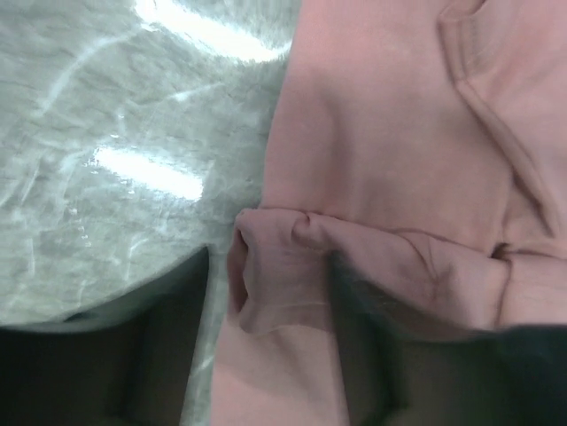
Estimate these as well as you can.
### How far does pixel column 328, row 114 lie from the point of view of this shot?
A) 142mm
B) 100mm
A

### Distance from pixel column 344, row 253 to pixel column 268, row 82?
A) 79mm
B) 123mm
A

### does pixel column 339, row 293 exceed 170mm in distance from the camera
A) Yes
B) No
B

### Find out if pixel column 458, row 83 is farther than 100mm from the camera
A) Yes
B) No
A

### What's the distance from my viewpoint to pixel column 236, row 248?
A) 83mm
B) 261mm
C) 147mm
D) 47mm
C

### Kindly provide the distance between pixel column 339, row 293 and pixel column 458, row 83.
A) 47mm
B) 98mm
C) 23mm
B

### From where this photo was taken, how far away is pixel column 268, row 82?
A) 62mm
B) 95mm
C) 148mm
C

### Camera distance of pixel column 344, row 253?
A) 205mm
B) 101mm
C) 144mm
C

